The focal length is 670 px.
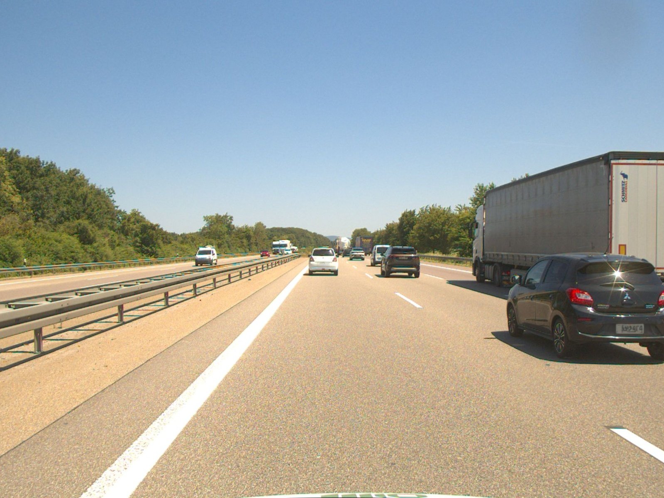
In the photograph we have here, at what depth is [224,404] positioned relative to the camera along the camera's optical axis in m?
6.62

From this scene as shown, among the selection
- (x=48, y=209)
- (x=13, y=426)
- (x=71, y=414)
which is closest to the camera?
(x=13, y=426)

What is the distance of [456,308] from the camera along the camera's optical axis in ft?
57.5

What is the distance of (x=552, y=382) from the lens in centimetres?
774

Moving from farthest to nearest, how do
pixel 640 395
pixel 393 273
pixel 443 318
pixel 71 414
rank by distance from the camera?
pixel 393 273 > pixel 443 318 > pixel 640 395 > pixel 71 414

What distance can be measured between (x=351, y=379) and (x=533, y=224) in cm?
1764

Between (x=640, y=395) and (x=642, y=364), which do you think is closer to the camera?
(x=640, y=395)

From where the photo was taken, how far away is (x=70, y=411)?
6367 mm

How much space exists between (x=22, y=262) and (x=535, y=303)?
51309 millimetres

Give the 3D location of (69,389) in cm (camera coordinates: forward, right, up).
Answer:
(736, -287, -146)

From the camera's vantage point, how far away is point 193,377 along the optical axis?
26.3ft

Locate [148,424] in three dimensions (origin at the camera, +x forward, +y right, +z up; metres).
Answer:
(5.82, -1.58, -1.45)

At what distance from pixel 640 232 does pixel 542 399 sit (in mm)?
10495

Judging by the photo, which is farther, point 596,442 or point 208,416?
point 208,416

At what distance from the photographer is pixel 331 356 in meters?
9.54

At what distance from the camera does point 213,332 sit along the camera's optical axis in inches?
486

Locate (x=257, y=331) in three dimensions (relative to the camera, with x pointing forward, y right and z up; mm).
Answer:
(12734, -1420, -1497)

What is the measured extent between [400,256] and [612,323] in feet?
88.0

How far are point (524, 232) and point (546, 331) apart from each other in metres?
15.2

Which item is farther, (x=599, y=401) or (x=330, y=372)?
(x=330, y=372)

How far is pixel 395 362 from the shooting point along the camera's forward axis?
916 centimetres

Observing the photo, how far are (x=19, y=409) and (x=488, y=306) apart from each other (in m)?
13.8

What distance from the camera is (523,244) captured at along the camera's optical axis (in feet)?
82.2
